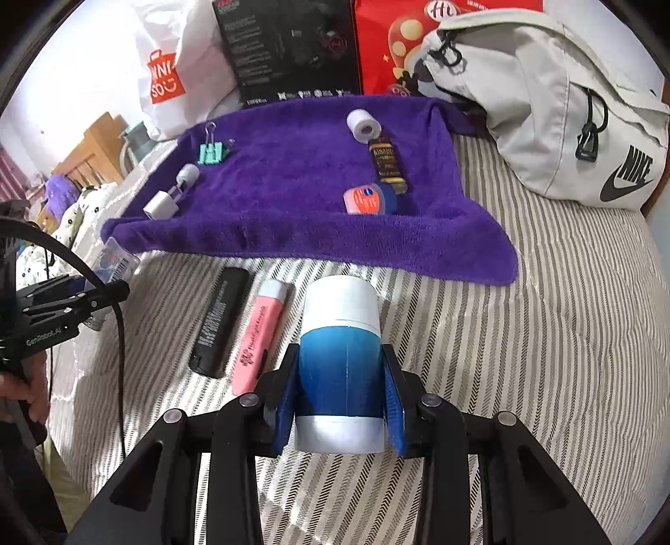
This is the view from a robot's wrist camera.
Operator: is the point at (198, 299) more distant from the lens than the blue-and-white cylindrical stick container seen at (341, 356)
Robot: Yes
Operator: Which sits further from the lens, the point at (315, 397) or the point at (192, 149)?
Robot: The point at (192, 149)
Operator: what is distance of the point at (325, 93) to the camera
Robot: 30.5 cm
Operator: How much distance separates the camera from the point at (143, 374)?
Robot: 15.1 cm
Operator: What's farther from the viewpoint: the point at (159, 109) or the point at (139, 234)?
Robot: The point at (159, 109)
